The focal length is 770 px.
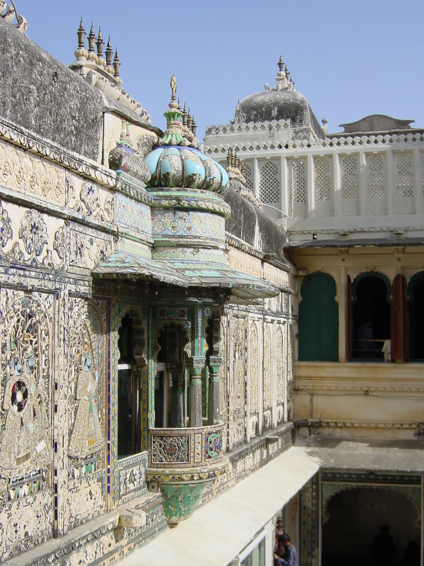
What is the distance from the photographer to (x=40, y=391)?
4569mm

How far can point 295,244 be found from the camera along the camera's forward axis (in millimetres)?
12925

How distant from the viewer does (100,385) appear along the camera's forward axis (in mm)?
5396

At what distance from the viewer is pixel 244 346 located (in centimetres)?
942

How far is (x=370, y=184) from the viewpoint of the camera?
538 inches

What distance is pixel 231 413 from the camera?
28.5 feet

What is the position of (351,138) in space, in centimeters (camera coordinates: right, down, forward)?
(260, -271, 1451)

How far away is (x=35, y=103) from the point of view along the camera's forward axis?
485cm

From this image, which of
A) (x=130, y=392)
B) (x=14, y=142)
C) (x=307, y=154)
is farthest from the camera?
(x=307, y=154)

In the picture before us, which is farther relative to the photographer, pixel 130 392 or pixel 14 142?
pixel 130 392

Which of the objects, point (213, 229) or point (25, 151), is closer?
point (25, 151)

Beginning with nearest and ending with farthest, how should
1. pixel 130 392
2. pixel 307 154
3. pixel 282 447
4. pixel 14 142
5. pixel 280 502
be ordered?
pixel 14 142 → pixel 130 392 → pixel 280 502 → pixel 282 447 → pixel 307 154

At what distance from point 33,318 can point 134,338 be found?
1.75m

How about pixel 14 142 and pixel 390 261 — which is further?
pixel 390 261

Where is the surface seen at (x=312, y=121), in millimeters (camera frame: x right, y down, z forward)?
(2102, -3368, 16168)

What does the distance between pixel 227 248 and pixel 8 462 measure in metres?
3.48

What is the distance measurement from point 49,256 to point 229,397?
433cm

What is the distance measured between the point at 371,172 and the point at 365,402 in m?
4.02

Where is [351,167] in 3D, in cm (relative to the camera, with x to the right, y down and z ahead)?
(247, -205, 1377)

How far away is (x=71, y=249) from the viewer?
5022mm

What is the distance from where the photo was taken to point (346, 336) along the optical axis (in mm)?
13231

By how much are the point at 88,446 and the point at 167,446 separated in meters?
1.11

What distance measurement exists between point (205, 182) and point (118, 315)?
1.60 meters
